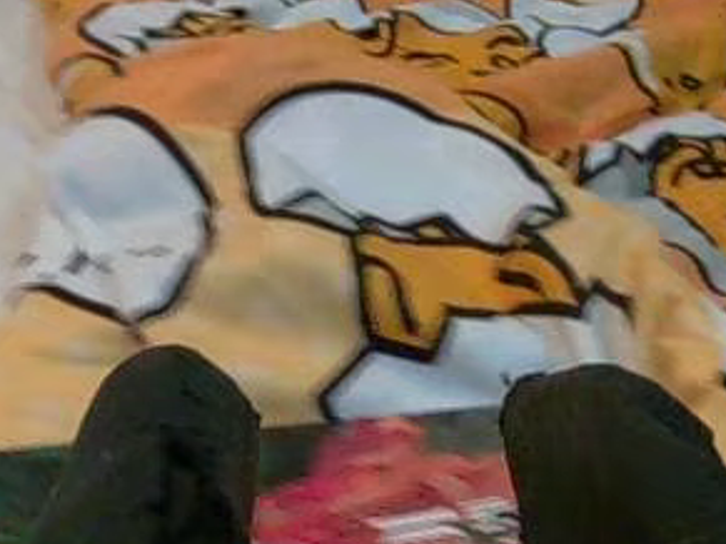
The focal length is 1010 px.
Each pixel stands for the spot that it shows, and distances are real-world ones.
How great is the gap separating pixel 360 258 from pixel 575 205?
0.10 meters

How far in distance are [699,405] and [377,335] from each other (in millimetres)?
109

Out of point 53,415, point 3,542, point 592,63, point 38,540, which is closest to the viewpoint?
point 38,540

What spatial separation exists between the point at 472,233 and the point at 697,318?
104mm

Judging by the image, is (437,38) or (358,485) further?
(437,38)

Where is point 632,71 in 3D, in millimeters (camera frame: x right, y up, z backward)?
(167, 125, -659)

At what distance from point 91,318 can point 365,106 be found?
0.556 ft

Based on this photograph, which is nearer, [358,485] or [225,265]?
[358,485]

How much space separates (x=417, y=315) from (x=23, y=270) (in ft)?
0.53

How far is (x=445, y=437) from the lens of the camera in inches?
13.02

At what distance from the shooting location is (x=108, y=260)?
14.86 inches

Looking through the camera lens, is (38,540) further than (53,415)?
No

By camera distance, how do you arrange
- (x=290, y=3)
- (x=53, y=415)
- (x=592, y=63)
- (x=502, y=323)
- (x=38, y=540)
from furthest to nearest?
(x=290, y=3)
(x=592, y=63)
(x=502, y=323)
(x=53, y=415)
(x=38, y=540)

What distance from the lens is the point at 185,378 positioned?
3.83 inches

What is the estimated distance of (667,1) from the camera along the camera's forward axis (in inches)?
33.76

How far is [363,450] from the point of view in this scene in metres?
0.32

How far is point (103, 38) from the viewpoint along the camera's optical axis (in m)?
0.56

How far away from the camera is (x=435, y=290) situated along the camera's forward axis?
1.223ft

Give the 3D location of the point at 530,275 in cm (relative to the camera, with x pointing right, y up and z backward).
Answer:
(6.2, -0.2, -38.9)

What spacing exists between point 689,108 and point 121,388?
63.1 cm

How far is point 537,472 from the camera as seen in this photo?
0.10 meters

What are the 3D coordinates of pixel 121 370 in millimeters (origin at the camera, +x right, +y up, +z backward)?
(-25, -10, -103)

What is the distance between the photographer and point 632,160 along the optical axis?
575 mm
